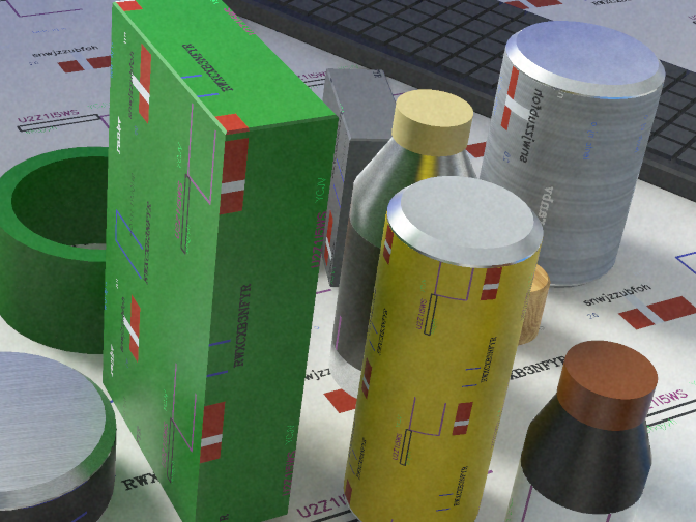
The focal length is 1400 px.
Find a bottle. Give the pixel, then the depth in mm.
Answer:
(588, 440), 447 mm

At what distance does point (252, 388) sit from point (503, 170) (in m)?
0.22

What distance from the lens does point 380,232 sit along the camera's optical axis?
0.55 meters

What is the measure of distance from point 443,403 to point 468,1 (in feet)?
1.60

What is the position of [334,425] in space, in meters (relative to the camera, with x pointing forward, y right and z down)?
(0.575, -0.006, 0.068)

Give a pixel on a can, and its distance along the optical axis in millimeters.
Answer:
[439,349], 468 millimeters

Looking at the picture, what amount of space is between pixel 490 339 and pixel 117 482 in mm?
161

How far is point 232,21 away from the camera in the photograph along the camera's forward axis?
1.577 feet

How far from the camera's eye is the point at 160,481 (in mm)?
533

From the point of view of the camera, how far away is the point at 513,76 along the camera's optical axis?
2.084ft

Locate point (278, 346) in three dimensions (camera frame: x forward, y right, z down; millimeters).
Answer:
(476, -24, 29)

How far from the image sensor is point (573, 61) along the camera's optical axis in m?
0.63

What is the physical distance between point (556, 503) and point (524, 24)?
49.5 centimetres

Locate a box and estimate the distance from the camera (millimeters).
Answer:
[211,253], 443 millimeters

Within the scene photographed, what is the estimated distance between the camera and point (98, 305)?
1.903ft

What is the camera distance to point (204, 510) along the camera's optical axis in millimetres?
504

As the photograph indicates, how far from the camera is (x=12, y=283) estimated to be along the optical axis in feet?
1.93
